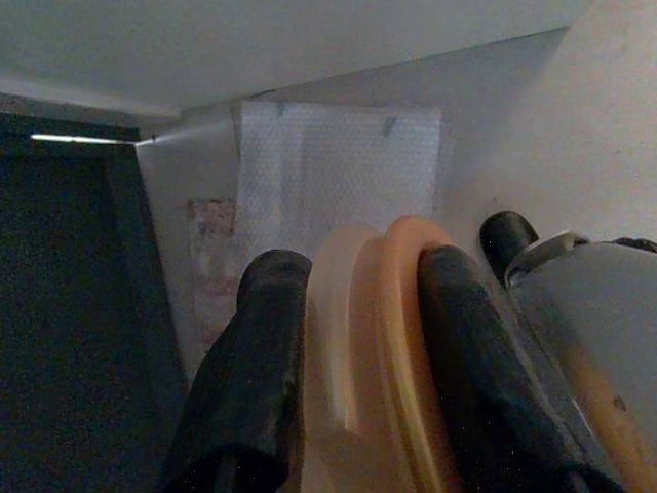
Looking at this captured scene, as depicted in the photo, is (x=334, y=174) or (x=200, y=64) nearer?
(x=200, y=64)

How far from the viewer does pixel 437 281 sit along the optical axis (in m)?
0.074

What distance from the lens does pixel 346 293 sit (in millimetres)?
76

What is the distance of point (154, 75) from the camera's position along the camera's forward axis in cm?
47.8

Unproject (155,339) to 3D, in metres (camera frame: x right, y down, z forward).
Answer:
(-0.307, 0.162, 0.721)

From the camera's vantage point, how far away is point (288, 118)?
0.608 meters

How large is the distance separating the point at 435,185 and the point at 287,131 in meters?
0.226

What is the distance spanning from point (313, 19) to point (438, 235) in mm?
345

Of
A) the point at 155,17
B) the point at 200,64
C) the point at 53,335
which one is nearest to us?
the point at 155,17

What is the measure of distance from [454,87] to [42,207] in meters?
0.559

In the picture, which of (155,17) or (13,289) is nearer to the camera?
(155,17)

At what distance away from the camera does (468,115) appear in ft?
1.793

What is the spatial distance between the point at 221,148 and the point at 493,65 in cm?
40.7

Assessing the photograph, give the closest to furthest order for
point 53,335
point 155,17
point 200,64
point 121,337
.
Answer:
1. point 155,17
2. point 200,64
3. point 53,335
4. point 121,337

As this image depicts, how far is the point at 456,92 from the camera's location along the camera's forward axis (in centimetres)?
54.5

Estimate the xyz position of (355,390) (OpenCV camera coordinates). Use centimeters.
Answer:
(0.4, 2.3, 6.5)

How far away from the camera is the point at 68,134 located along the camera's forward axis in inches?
22.43

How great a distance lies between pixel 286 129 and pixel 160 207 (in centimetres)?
27.3

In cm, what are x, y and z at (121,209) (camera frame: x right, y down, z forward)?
(-34.1, -5.9, 67.2)

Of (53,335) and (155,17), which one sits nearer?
(155,17)

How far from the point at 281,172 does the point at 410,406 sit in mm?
587

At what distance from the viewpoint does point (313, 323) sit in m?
0.074

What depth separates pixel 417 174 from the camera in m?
0.574
